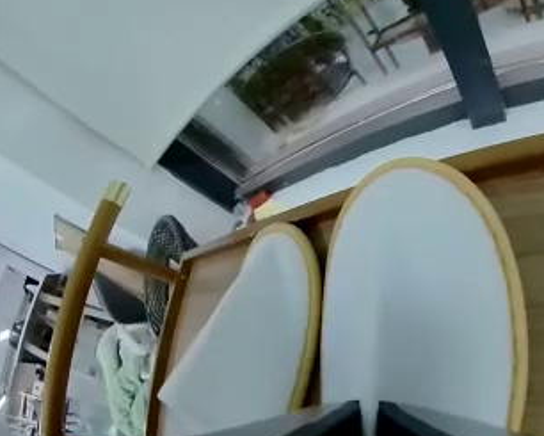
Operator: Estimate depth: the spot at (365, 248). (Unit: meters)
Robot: 0.135 m, roughly.
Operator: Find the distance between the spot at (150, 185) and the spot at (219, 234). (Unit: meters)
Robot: The distance is about 0.310 m.
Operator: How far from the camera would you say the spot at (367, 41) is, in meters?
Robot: Roughly 0.677 m from the viewpoint.
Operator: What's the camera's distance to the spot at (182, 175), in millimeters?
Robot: 1055 mm or so.
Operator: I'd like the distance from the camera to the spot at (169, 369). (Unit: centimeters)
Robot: Its depth is about 31.8 cm.
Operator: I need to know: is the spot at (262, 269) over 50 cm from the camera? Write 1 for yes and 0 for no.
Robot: 0
